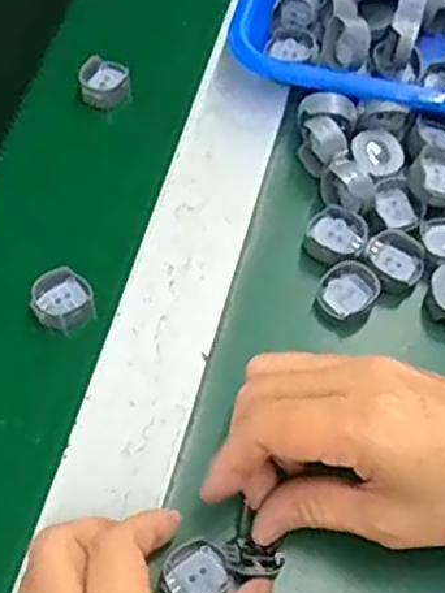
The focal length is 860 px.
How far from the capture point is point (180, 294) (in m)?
0.414

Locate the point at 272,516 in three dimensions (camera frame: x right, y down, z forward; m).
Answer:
(0.020, 0.088, 0.336)

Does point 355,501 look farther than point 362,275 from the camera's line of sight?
No

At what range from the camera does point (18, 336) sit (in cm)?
41.8

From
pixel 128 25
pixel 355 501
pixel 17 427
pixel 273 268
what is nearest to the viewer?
pixel 355 501

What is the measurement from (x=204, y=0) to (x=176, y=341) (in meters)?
0.244

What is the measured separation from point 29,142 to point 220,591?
0.891ft

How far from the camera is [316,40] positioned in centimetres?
48.2

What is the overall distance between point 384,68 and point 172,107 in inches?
4.64

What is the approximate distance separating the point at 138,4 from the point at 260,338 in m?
0.237

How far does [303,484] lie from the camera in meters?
0.333

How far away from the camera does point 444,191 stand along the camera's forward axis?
42.9cm

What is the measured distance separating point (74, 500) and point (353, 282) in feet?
0.538

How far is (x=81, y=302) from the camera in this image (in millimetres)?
414

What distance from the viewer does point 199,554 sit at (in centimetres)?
34.2

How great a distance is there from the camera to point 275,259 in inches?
16.93

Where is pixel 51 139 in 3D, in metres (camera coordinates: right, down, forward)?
(-0.095, -0.086, 0.483)

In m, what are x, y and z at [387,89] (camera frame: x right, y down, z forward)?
(0.083, -0.104, 0.450)

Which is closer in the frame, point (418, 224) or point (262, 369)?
point (262, 369)

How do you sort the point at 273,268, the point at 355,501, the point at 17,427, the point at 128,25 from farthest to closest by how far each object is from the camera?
the point at 128,25
the point at 273,268
the point at 17,427
the point at 355,501

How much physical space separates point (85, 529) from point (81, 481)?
4.6 centimetres

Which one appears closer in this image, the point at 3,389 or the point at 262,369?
the point at 262,369

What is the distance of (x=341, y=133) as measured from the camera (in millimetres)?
437
